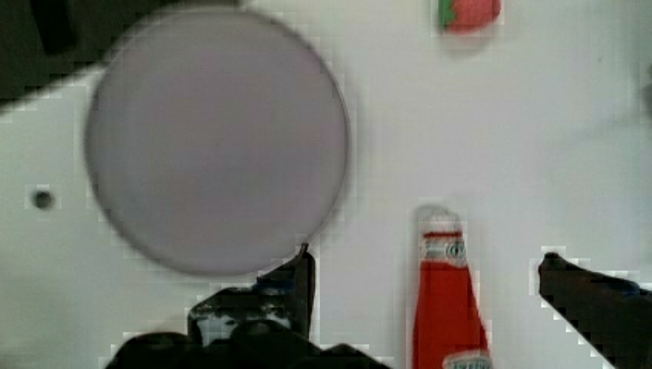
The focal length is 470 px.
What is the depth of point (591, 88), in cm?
41.1
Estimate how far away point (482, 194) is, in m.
0.421
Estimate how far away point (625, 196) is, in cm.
42.5
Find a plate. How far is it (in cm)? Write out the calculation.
Pixel: (214, 145)
Endpoints: (85, 140), (349, 140)
Apparent size = 349 - 85 = 264 px
Physical size ≈ 21.5 cm
Distance from the camera = focal length × physical size / apparent size = 470 × 21.5 / 264 = 38.3 cm
